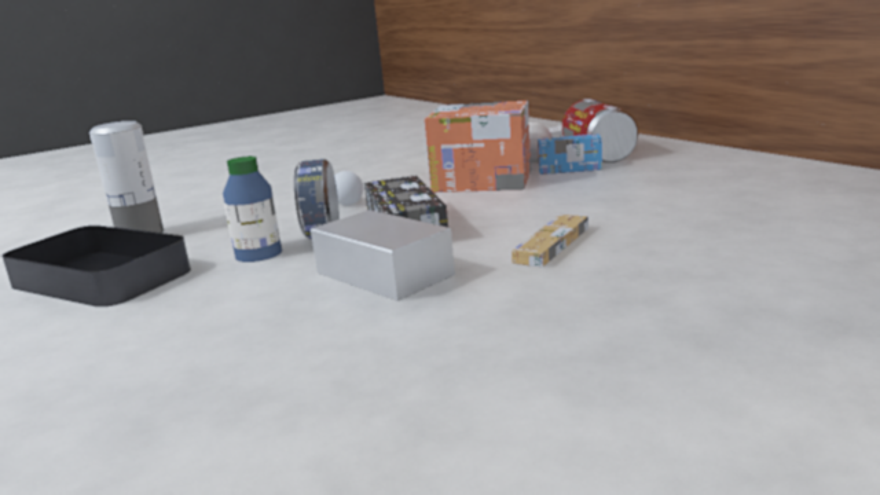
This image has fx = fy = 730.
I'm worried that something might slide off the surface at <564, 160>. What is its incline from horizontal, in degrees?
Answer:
90 deg.
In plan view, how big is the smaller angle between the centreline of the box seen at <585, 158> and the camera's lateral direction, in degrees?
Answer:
3 deg.
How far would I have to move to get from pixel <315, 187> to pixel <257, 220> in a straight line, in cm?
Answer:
6.7 cm.
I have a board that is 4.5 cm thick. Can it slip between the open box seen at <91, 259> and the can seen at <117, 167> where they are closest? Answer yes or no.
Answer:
No.
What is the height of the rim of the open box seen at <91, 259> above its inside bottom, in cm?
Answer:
3.2 cm.
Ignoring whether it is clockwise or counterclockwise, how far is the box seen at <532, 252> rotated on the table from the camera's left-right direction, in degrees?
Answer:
58 deg.
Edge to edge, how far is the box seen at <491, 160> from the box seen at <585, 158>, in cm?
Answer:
1.1 cm.
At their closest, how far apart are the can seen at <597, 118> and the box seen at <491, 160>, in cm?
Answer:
7.5 cm.
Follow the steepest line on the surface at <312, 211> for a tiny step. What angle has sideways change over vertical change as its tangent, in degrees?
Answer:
2 deg.
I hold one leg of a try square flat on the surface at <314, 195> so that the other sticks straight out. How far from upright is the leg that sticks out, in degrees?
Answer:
70 deg.
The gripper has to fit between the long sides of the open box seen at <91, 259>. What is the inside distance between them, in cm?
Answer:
10.2 cm.
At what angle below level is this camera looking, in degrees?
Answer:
19 deg.
